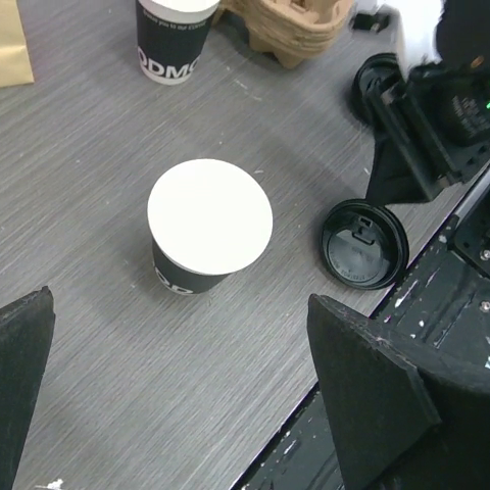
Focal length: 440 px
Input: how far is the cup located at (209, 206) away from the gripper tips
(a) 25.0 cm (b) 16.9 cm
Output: (b)
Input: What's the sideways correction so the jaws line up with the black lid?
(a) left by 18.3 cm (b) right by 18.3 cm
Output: (b)
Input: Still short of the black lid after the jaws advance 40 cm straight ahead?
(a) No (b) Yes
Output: (a)
